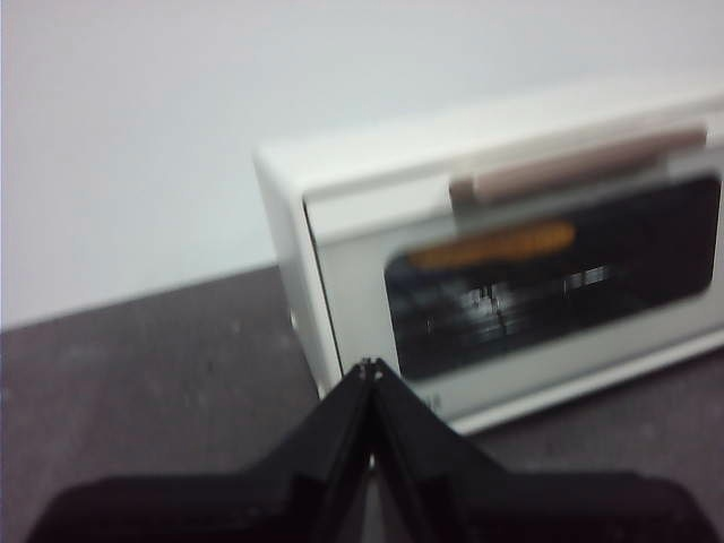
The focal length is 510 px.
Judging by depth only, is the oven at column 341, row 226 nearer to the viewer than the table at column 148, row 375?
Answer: Yes.
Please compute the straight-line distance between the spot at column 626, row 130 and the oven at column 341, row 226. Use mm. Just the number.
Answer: 159
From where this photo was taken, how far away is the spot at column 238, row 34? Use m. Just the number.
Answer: 0.652
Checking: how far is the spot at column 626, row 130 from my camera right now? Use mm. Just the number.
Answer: 271
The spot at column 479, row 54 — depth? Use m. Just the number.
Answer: 0.750
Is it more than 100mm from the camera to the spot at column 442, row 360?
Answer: Yes.
